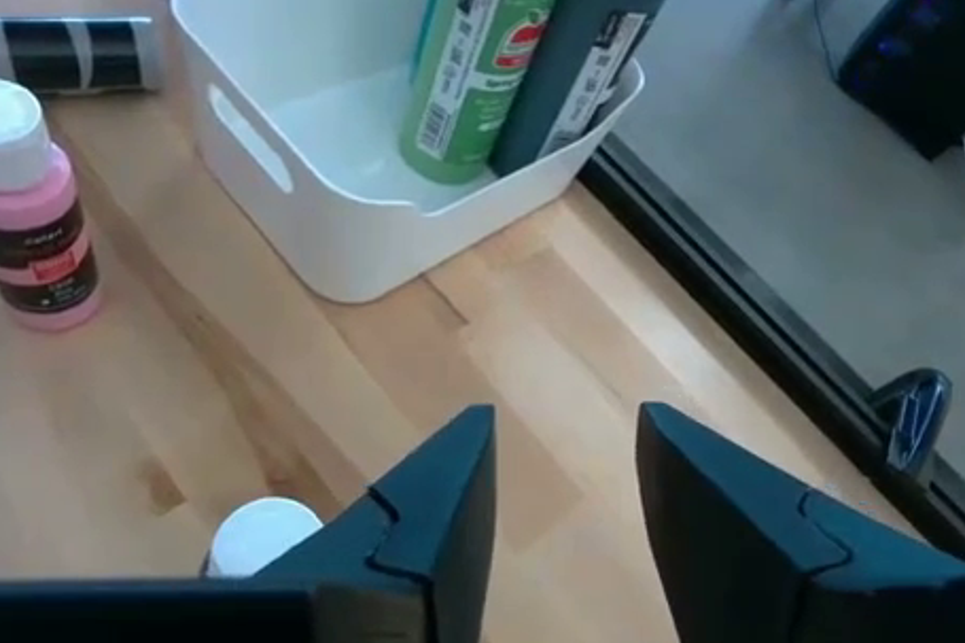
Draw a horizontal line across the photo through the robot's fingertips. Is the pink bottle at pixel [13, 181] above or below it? Above.
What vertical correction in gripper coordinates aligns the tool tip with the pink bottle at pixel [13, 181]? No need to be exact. 22 mm up.
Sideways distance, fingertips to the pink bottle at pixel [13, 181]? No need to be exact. 164 mm to the left.
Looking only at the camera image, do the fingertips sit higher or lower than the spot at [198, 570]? Higher.
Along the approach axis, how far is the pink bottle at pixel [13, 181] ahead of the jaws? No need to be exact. 113 mm.
